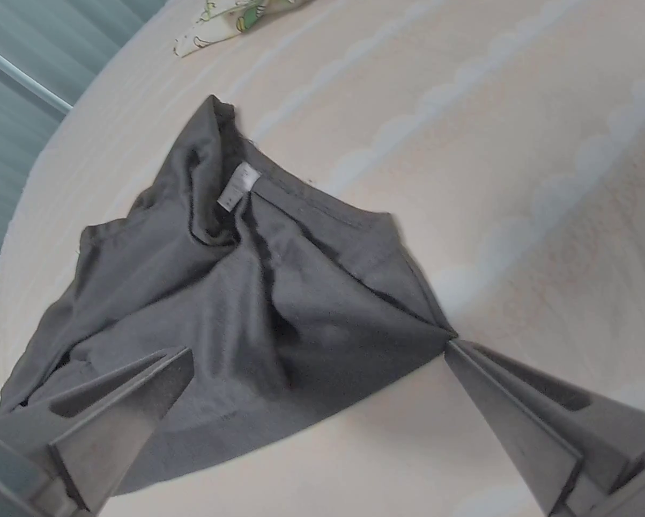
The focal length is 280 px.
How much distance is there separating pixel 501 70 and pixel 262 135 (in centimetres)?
15.0

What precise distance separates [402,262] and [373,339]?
1.22 inches

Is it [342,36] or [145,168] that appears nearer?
[342,36]

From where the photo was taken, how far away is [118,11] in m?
0.798

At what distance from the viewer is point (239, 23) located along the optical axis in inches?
9.08

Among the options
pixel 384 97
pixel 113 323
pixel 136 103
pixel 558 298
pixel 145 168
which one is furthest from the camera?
pixel 136 103

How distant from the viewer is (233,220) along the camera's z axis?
153mm

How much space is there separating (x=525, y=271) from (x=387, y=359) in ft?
0.196

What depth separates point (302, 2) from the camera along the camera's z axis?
0.207 meters

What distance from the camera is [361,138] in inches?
5.40

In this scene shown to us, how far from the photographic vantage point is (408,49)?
14.0 centimetres

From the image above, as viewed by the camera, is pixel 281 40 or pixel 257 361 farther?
pixel 281 40

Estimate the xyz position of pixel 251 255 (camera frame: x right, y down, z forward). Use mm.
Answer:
(-34, -1, 131)

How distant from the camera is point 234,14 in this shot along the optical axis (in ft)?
0.726

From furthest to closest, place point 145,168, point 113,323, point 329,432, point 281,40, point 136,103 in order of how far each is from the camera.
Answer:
1. point 136,103
2. point 145,168
3. point 281,40
4. point 113,323
5. point 329,432

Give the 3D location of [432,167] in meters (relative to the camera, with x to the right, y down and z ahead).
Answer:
(0.050, -0.040, 0.116)

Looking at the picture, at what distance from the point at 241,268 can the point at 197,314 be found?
0.034 m

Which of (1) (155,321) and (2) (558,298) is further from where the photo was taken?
(1) (155,321)

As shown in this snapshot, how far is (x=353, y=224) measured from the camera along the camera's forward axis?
0.122 metres

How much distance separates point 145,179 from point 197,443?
0.732ft

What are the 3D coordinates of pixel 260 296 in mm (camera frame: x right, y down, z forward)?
(-27, 17, 122)

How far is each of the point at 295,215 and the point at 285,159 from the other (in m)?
0.042

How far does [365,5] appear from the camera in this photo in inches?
6.68
